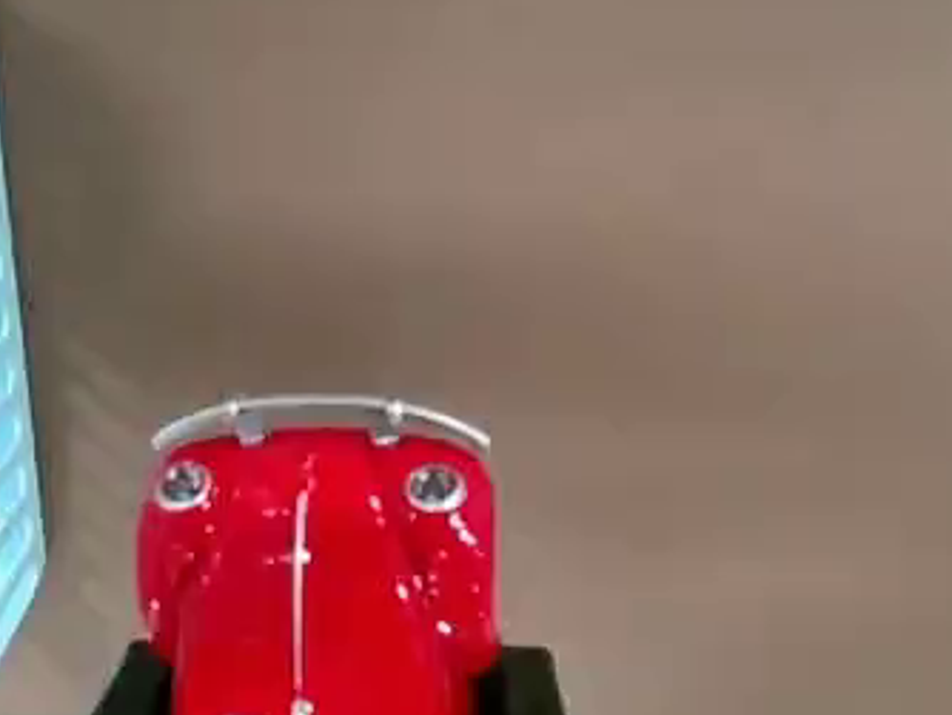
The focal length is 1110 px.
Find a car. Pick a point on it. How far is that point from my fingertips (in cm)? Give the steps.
Where the fingertips would meet: at (345, 699), depth ≈ 15.6 cm
Car: at (317, 628), depth ≈ 12.7 cm
Forward = object depth - fingertip depth = 12.7 - 15.6 = -2.9 cm
Right of the fingertips ≈ -0.2 cm
Down from the fingertips ≈ -1.8 cm
Straight-line distance = sqrt(forward^2 + right^2 + down^2) = sqrt((-2.9)^2 + (-0.2)^2 + (-1.8)^2) = 3.4 cm
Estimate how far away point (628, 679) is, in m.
0.43
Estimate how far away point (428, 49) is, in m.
0.37
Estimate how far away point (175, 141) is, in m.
0.38
